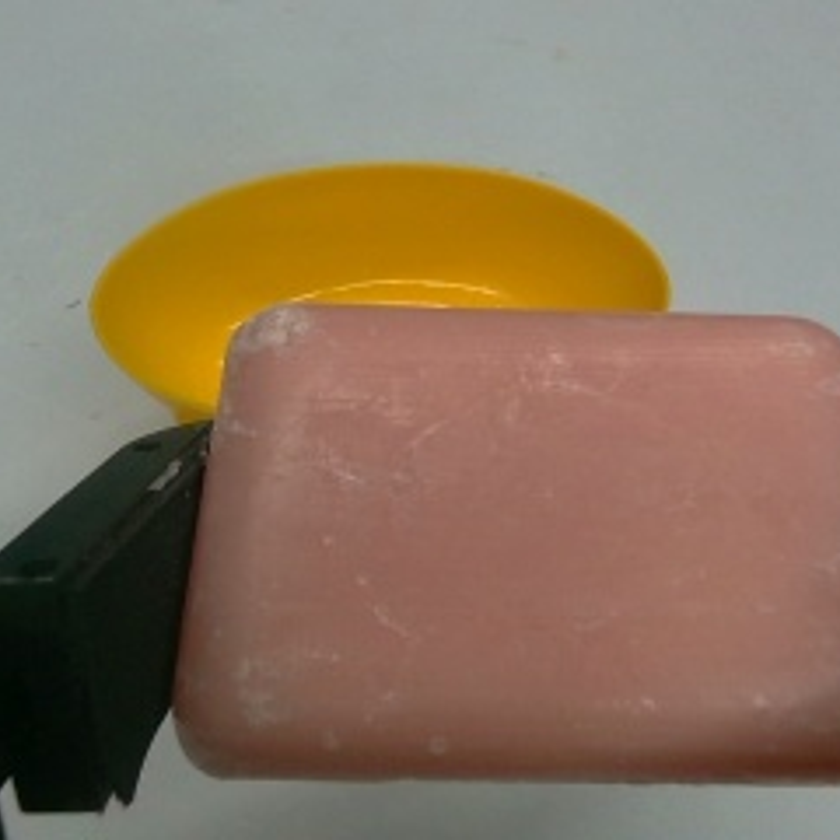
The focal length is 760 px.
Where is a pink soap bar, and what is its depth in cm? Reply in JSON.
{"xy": [547, 575], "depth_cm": 7.4}
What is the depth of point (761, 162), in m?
0.287
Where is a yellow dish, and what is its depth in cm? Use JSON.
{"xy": [414, 236], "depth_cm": 19.6}
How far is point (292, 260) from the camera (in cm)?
19.3
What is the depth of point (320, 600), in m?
0.073
